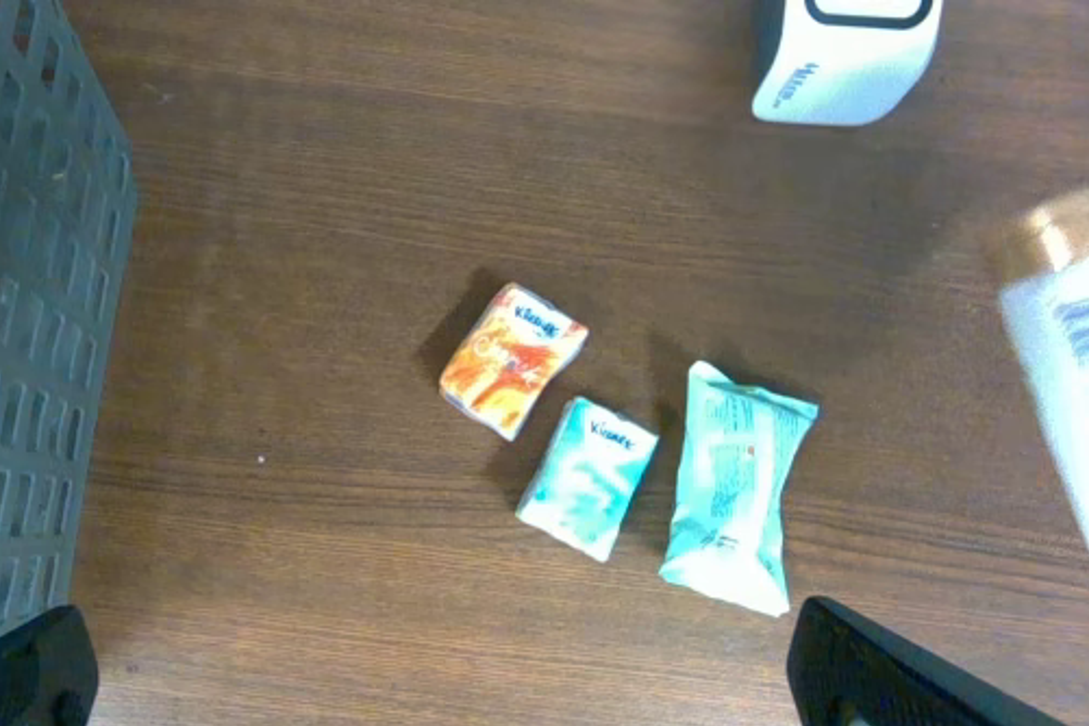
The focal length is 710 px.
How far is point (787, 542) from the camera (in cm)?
40.4
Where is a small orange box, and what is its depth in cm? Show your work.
Location: (520, 346)
Edge pixels: (472, 415), (549, 305)
Size in pixels = sqrt((549 - 472)^2 + (415 - 305)^2) = 134 px
Real size ≈ 7.7 cm
Distance = focal length * real size / size in pixels = 710 * 7.7 / 134 = 40.8 cm
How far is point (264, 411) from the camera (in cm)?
40.9
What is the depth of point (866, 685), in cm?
7.9
